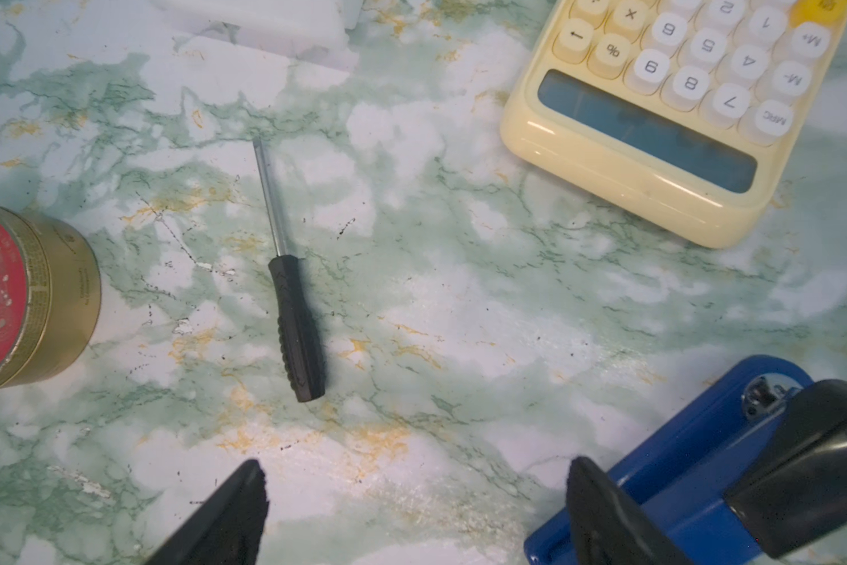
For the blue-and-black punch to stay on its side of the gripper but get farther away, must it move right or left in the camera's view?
right
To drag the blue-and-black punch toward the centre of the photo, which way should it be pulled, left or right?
left
